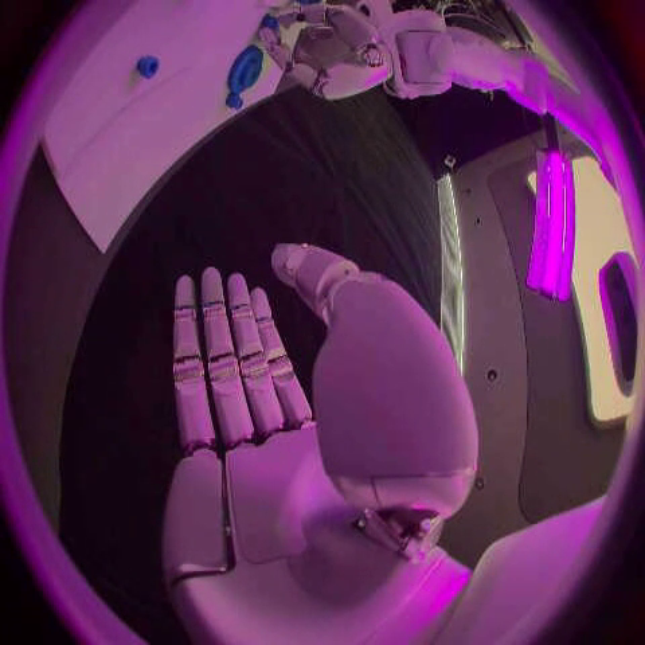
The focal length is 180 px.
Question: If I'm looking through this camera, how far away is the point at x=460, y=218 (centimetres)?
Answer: 155.4 cm

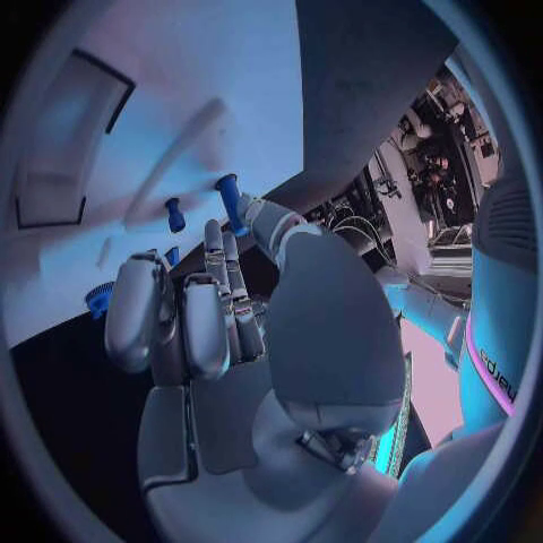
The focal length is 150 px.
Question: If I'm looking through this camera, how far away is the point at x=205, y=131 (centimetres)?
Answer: 7.2 cm

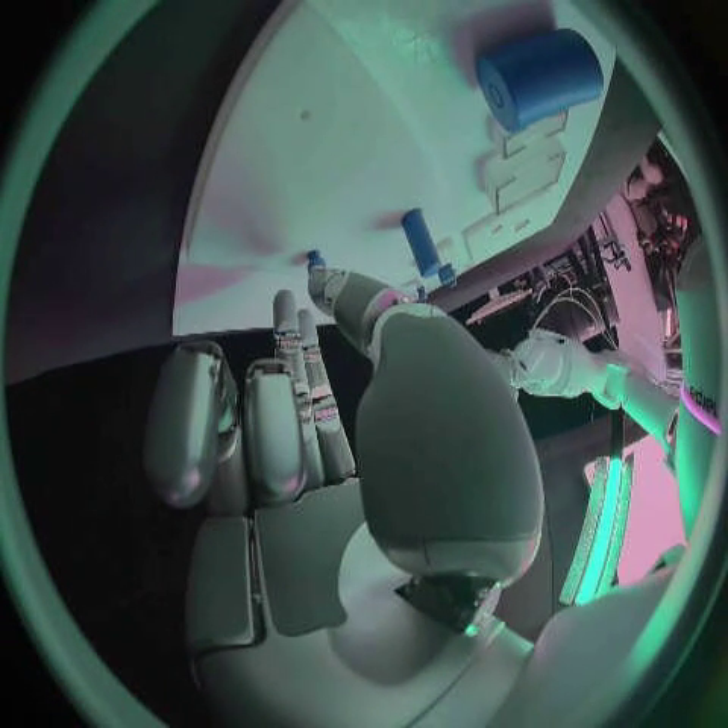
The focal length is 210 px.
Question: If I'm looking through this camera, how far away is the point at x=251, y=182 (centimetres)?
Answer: 7.0 cm

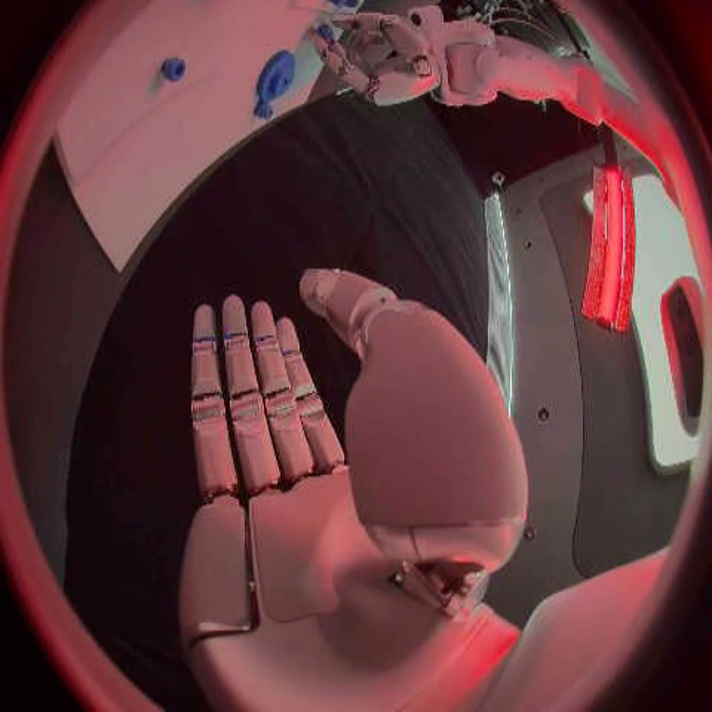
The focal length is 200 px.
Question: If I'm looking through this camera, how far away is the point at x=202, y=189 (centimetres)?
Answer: 16.7 cm

